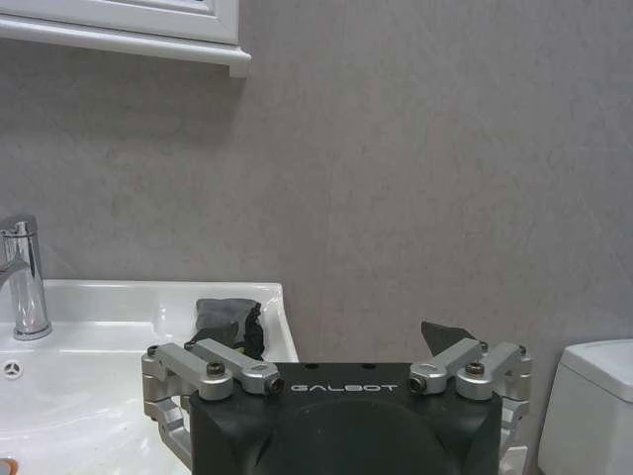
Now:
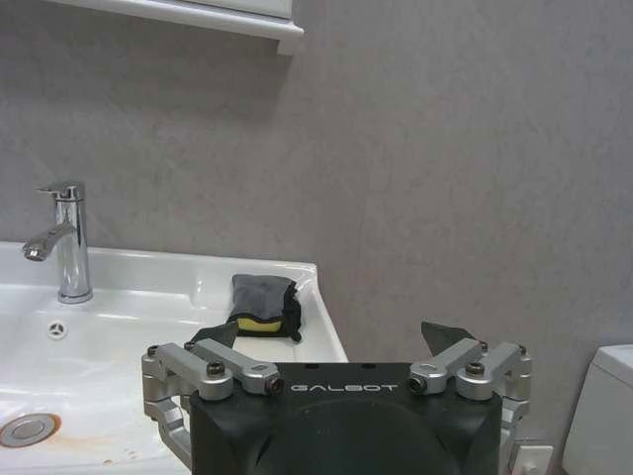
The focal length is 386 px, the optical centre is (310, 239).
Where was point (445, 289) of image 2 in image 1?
[413, 300]
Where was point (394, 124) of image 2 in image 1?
[351, 140]
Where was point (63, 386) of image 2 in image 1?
[21, 427]
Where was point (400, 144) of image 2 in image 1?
[358, 160]
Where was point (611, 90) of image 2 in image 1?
[560, 99]
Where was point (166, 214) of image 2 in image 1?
[126, 241]
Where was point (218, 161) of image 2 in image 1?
[176, 186]
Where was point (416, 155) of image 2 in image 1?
[376, 170]
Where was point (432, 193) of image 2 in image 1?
[394, 206]
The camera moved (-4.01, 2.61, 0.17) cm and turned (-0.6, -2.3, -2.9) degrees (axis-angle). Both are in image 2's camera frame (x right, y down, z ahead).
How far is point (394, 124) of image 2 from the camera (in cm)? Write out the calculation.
Match in image 1: (351, 140)
Lens distortion: small
With the camera's turn undone = (351, 140) rotated by (0.6, 2.3, 2.9) degrees = (372, 138)
Parallax in x = 372 - 394 = -22 px
Pixels from centre = 372 - 310 = 62 px
Depth = (focal length * move right - pixels from centre * move ahead) / parallax = (386 * (-4.01) - 62 * 0.17) / (-22) = (-1547.86 - 10.54) / (-22) = -1558.4 / (-22) = 70.8 cm
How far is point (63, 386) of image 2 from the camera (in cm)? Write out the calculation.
Match in image 1: (21, 427)
Lens distortion: small
With the camera's turn undone = (21, 427) rotated by (0.6, 2.3, 2.9) degrees = (37, 403)
Parallax in x = 37 - 63 = -26 px
Pixels from centre = 37 - 310 = -273 px
Depth = (focal length * move right - pixels from centre * move ahead) / parallax = (386 * (-4.01) - (-273) * 0.17) / (-26) = (-1547.86 - (-46.41)) / (-26) = -1501.45 / (-26) = 57.7 cm
